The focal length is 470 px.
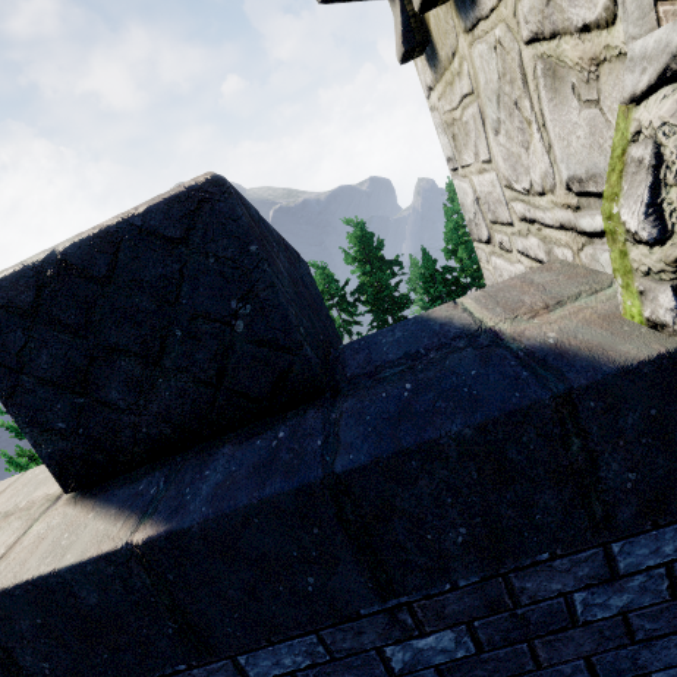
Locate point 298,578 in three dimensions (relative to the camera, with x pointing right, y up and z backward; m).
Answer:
(-0.13, -0.79, -1.51)

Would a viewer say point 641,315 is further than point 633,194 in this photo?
Yes

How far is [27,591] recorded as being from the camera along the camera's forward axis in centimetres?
155

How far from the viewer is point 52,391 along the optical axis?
2.03 meters

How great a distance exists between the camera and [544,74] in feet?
6.19

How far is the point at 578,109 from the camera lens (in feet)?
5.71

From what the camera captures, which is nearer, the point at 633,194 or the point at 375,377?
the point at 633,194

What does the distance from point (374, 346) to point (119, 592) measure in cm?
146

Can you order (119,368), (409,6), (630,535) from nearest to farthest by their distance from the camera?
(630,535), (119,368), (409,6)

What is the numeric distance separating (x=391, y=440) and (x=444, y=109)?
9.75 feet

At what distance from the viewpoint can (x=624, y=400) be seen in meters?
1.30

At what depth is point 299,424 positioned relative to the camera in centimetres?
181

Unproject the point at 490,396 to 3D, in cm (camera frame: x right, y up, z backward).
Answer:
(46, -18, -142)

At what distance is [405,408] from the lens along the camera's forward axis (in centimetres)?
158

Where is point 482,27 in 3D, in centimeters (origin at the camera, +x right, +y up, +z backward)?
(69, 148, -230)

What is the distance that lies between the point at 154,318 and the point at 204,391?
37cm

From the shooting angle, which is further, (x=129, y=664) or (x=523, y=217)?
(x=523, y=217)

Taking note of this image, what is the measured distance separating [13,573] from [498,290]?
2.34 meters

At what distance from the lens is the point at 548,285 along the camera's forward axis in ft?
6.99

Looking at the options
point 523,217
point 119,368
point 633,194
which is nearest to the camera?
point 633,194

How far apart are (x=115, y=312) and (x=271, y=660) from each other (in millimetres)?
1451

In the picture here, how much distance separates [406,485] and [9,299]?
1.74 metres

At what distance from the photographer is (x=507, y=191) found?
283 cm
